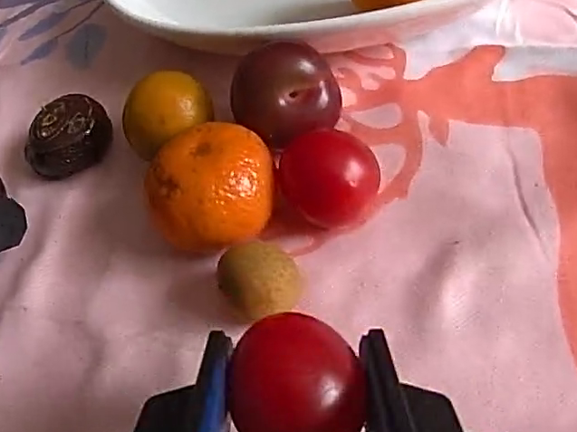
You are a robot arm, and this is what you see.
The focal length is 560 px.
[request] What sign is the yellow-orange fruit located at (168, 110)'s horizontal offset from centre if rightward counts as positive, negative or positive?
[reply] Negative
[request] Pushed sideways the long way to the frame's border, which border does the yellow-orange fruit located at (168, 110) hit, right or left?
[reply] Right
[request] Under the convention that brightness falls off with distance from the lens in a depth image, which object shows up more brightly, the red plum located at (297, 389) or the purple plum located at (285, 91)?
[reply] The red plum
